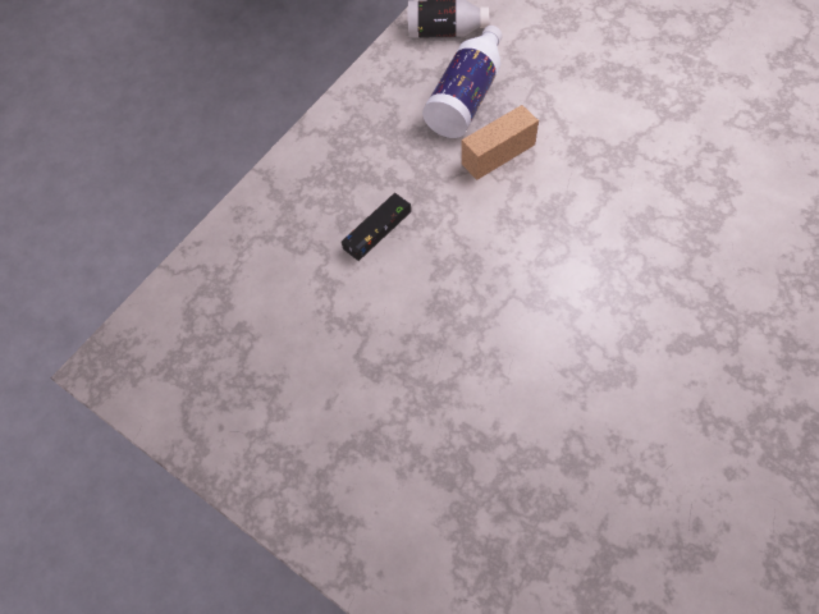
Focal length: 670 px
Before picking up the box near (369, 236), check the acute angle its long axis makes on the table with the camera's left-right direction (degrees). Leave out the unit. 47
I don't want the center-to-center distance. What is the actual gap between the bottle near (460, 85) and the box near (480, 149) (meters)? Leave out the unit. 0.025
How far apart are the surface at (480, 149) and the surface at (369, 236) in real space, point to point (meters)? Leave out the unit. 0.189
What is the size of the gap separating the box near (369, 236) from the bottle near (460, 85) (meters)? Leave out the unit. 0.130
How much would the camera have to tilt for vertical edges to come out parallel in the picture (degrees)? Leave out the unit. 63
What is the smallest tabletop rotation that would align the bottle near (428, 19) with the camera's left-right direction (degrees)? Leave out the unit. 2
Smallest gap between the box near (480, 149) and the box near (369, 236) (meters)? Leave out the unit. 0.103
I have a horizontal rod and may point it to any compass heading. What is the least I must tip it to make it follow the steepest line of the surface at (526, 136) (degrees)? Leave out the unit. 89
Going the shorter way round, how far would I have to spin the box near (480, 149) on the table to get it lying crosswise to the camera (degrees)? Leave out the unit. 34
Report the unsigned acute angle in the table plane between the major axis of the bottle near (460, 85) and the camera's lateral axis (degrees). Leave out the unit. 65
